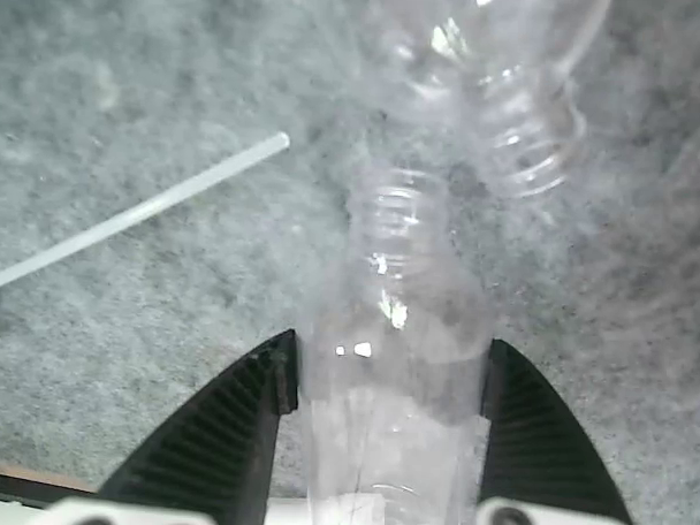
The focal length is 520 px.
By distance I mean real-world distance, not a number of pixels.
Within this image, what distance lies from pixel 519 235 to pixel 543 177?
0.015 meters

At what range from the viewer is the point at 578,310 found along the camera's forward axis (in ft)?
0.447

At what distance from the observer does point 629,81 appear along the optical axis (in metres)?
0.107

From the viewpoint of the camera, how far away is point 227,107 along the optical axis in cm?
11.5

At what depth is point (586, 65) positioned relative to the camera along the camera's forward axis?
4.17 inches

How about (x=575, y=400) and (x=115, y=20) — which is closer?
(x=115, y=20)

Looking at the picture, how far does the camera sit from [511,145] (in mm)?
115

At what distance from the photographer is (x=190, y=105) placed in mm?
115

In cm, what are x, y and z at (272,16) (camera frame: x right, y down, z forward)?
(-1.6, -4.9, 10.5)

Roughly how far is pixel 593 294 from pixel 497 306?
0.94 inches

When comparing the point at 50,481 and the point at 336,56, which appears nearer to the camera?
the point at 336,56

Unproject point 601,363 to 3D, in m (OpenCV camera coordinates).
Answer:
(0.069, 0.028, 0.145)

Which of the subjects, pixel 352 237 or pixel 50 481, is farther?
pixel 50 481

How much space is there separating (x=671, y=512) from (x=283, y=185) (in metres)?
0.169

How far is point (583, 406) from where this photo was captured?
0.153 meters

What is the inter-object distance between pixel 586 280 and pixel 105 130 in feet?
0.395

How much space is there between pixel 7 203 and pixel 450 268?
0.364 ft

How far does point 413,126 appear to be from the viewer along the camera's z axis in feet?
0.375

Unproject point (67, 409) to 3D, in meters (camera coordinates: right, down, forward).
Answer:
(-0.092, 0.048, 0.169)

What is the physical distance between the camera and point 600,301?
0.441 feet
